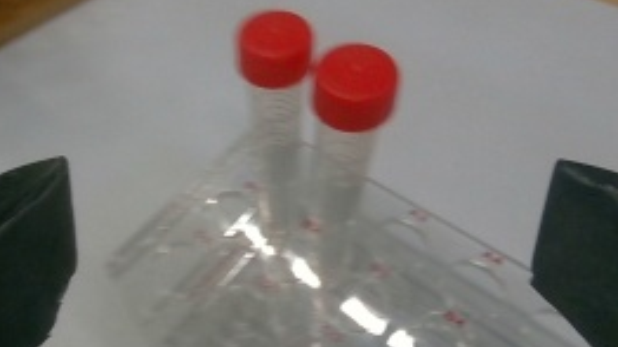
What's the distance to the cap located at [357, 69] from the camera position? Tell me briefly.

Seen from the camera, the cap located at [357, 69] lies at a depth of 121 millimetres.

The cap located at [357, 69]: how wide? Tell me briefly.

The real width of the cap located at [357, 69] is roughly 18 millimetres.

